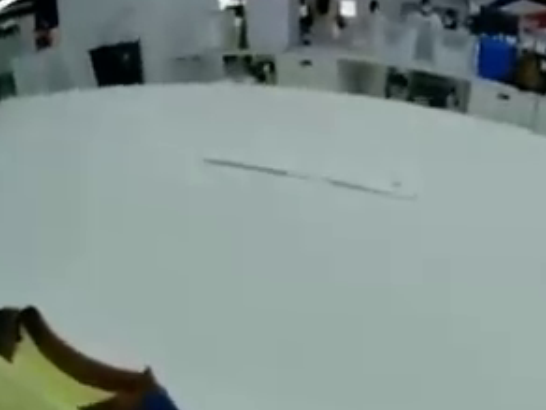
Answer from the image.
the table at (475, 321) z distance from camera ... 26 centimeters
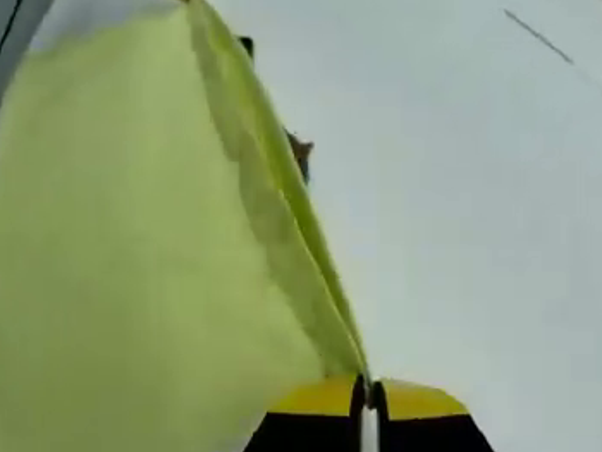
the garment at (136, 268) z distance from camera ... 15 centimeters
